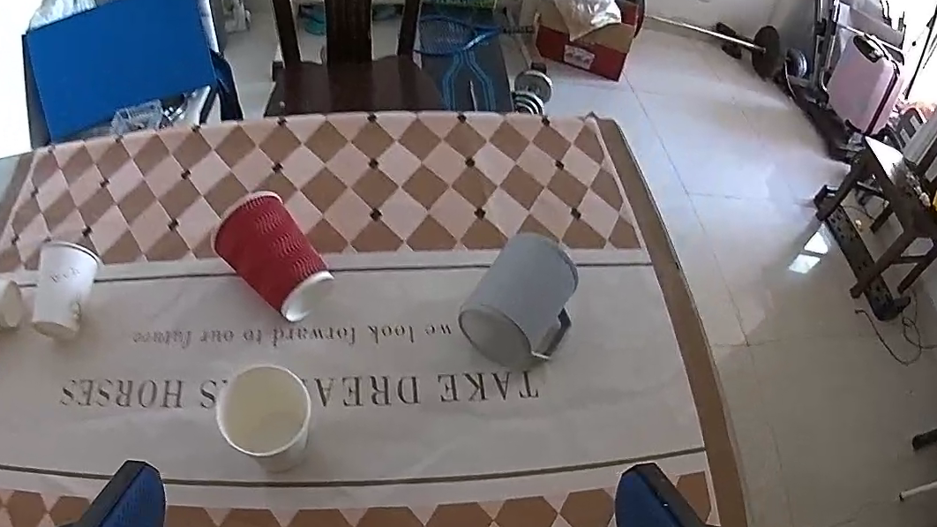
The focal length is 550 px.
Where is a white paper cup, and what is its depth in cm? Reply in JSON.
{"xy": [266, 416], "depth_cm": 46.8}
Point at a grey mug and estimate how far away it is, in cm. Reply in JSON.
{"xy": [519, 297], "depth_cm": 47.9}
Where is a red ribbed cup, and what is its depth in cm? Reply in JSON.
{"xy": [274, 255], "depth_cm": 50.9}
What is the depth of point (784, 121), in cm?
195.6
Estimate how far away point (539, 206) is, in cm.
63.7
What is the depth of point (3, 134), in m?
0.960
